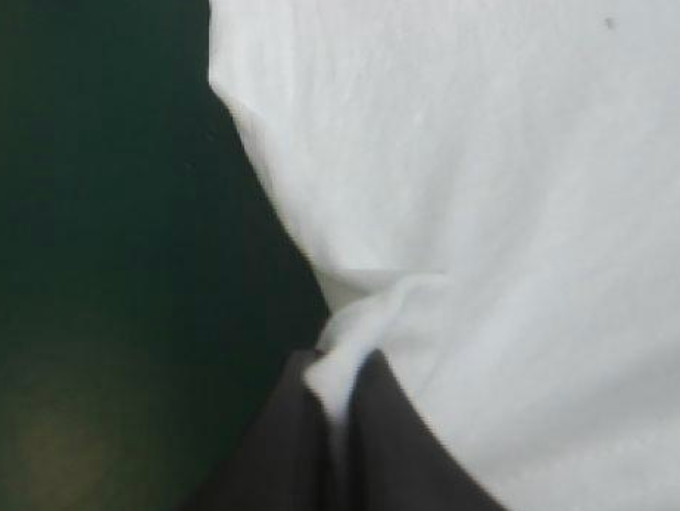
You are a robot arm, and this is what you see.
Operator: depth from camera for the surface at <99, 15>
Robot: 27 centimetres
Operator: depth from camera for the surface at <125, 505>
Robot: 25 centimetres
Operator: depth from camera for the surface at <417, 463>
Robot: 8 centimetres
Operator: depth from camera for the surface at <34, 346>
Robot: 26 centimetres
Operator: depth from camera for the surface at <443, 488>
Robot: 8 centimetres
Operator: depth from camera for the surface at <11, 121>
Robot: 27 centimetres
